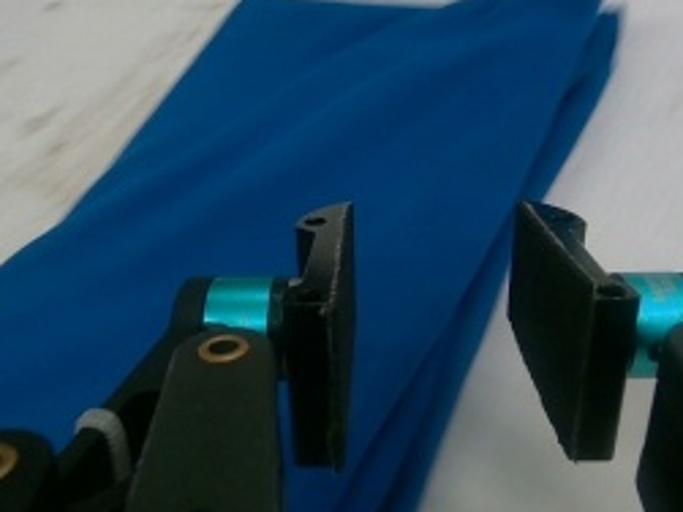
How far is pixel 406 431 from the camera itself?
0.138m

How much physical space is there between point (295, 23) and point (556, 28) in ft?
0.357

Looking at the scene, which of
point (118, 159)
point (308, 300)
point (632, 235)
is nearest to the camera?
point (308, 300)

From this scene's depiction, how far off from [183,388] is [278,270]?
116mm

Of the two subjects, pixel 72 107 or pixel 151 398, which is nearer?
pixel 151 398

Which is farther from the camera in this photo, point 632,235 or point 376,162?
point 376,162

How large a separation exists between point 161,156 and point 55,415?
10.1cm

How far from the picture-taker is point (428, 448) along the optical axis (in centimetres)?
13.6

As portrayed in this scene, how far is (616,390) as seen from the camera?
0.080 m

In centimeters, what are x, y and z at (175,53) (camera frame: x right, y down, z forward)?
(-7.7, -9.5, 28.0)

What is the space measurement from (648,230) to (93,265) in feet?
0.574

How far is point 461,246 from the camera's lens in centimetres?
16.0

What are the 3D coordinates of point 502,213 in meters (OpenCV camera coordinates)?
(0.044, -0.012, 0.161)

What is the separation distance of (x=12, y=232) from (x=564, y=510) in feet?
0.741

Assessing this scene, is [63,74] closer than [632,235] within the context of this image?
No

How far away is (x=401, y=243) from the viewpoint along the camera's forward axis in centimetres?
16.8

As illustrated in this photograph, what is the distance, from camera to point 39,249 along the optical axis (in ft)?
0.721

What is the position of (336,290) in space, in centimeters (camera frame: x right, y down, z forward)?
(-0.1, 0.5, 8.4)

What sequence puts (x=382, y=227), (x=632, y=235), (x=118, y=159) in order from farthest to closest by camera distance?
1. (x=118, y=159)
2. (x=382, y=227)
3. (x=632, y=235)

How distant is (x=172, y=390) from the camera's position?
0.214 ft

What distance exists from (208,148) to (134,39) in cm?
12.1

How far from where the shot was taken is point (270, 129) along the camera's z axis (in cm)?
21.6

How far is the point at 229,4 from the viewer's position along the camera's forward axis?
28.9 cm
